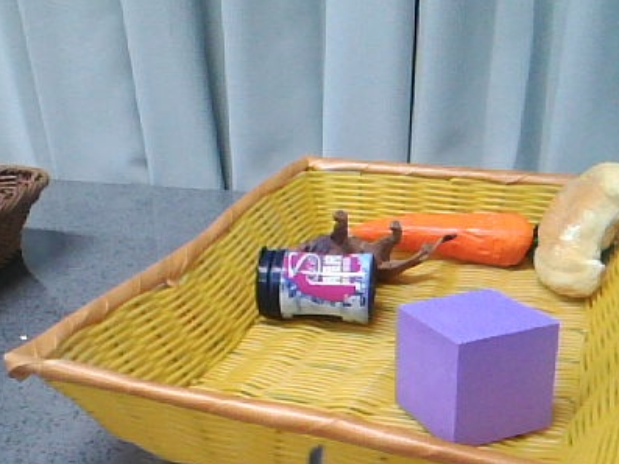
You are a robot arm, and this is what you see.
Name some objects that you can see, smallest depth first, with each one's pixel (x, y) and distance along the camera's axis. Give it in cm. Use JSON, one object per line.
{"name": "purple cube", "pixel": [477, 368], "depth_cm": 37.5}
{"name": "brown octopus toy", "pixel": [339, 242], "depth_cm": 55.1}
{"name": "orange carrot", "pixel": [496, 239], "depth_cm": 58.9}

